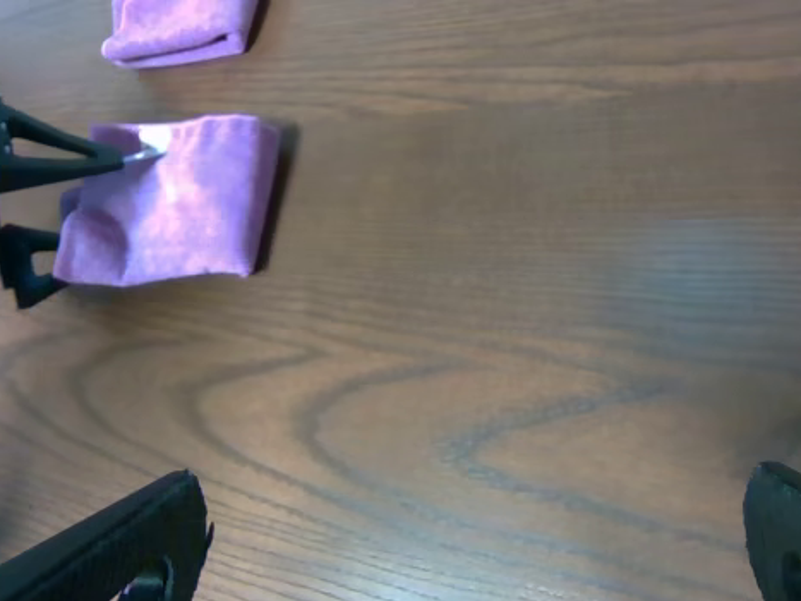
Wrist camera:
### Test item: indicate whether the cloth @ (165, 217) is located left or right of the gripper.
left

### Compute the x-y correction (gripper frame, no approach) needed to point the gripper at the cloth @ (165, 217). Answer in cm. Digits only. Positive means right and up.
(-20, -3)

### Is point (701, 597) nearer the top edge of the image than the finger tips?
no

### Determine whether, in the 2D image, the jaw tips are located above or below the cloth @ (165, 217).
below

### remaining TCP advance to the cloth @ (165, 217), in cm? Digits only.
29

